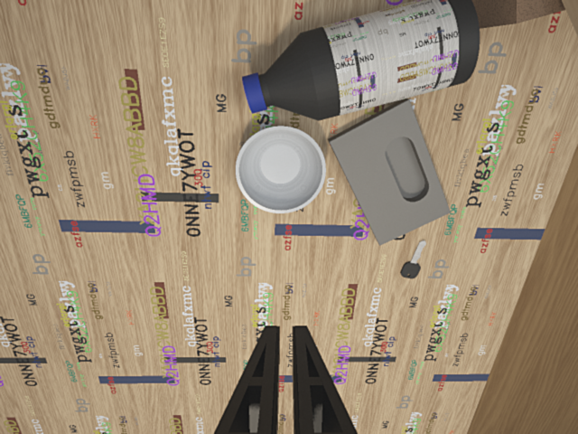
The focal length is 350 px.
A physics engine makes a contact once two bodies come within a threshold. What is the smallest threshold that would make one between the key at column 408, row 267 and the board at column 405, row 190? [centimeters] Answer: 2.4 cm
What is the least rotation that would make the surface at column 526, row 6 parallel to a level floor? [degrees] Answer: 0°
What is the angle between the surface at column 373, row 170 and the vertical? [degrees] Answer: 90°
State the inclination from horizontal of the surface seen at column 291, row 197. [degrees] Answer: 50°
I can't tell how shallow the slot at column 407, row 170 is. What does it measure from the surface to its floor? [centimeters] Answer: 1.1 cm
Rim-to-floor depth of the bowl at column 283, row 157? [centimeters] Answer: 2.4 cm
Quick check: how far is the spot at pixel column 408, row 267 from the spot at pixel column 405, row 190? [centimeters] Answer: 9.5 cm
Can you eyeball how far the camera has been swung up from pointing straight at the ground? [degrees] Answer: 25°
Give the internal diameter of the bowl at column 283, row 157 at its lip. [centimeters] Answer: 7.8 cm
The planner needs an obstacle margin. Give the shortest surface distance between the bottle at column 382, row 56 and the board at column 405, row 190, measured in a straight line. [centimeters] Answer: 1.2 cm
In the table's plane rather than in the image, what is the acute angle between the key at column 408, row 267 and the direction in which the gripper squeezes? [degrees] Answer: 76°
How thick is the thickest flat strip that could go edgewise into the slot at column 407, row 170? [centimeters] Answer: 2.9 cm
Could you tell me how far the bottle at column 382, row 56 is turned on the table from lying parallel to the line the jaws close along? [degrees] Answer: 14°
